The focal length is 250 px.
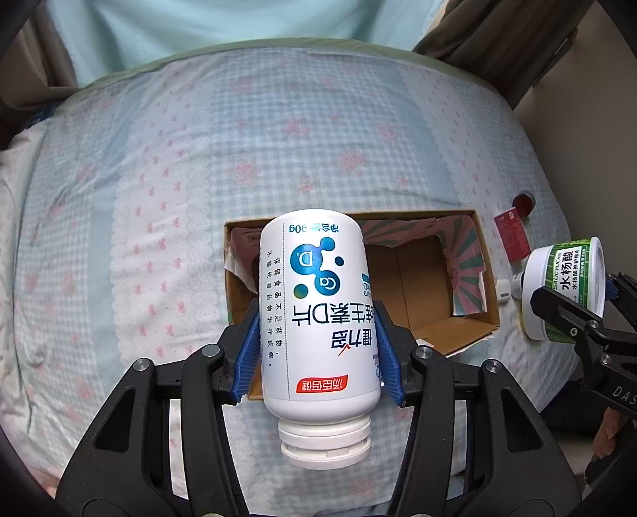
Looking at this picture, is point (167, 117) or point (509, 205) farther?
point (509, 205)

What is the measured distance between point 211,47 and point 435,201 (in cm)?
60.8

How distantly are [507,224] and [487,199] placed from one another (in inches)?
2.75

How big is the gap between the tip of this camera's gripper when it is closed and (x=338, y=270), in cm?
4.4

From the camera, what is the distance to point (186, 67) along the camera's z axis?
0.380 meters

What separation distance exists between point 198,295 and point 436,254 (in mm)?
355

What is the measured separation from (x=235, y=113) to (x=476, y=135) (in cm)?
53.5

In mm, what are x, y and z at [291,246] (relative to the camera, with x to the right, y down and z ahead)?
(-11, 1, 98)

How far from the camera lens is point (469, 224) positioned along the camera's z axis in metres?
0.294

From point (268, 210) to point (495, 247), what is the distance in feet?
1.397

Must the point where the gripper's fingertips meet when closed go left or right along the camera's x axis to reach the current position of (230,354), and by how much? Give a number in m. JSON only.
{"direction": "left", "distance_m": 0.030}

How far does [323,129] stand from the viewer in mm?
387

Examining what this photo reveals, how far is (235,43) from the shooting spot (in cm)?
41.7

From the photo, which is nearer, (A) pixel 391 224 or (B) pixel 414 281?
(A) pixel 391 224

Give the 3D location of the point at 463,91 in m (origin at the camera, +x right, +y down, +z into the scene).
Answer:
(0.404, -0.431, 0.504)

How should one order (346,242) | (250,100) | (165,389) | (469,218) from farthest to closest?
(250,100)
(469,218)
(346,242)
(165,389)

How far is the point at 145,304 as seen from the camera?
27.3 centimetres

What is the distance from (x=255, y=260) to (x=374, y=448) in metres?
0.327

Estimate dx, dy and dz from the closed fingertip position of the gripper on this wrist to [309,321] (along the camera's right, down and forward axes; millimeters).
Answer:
(-3, -8, -46)

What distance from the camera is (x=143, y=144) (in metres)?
0.329

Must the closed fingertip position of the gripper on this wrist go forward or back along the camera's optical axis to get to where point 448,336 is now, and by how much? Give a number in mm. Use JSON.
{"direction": "forward", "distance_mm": 134}

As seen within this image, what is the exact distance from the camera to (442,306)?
34.1 cm

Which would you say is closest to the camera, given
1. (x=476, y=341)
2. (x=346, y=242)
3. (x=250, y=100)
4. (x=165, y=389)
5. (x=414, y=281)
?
(x=165, y=389)

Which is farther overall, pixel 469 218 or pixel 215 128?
pixel 215 128

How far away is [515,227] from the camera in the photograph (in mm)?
371

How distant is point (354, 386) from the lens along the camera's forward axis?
7.7cm

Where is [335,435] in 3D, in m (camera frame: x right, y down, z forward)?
(0.006, 0.068, 0.068)
